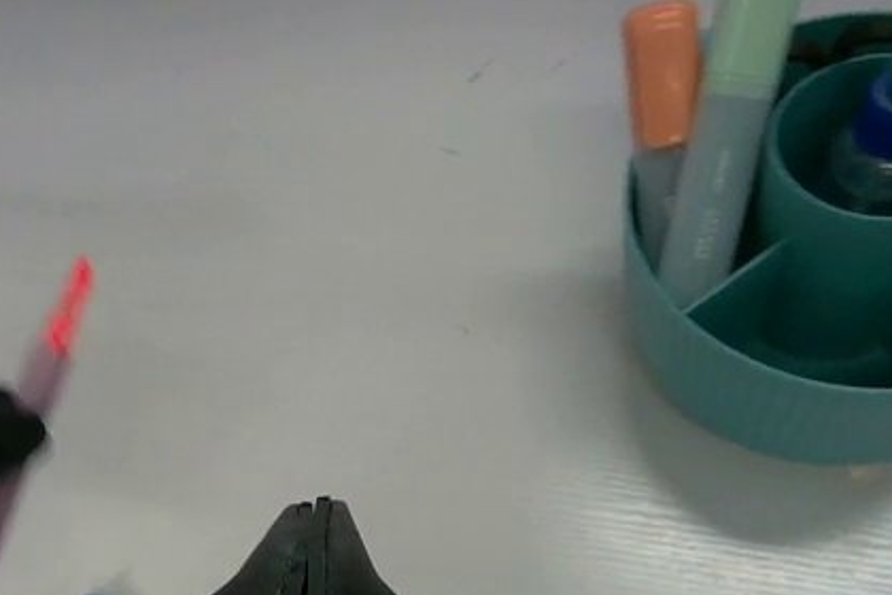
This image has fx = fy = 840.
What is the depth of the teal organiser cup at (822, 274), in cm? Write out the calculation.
True span ≈ 13.2 cm
Edges: (822, 66), (822, 462)
Span in the image = 462 - 66 = 396 px
Depth = focal length · true span / span in the image = 840 · 13.2 / 396 = 28.0 cm
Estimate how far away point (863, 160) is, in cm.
24.8
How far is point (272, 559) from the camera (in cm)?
11.4
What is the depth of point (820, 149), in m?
0.269
